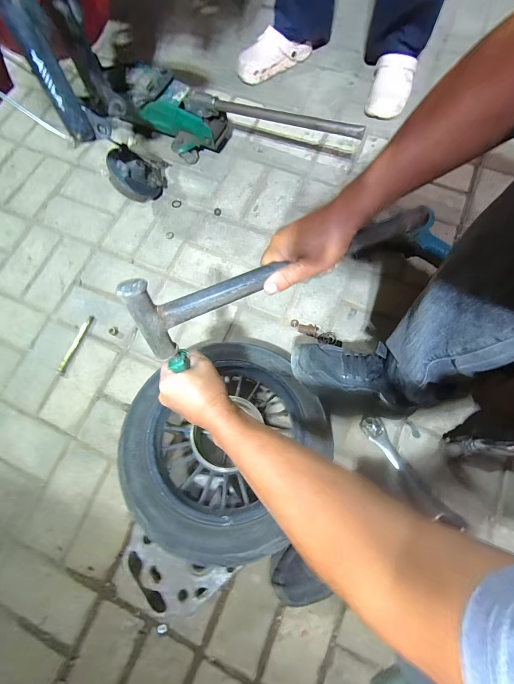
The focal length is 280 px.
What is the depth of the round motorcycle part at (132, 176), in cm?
68.6
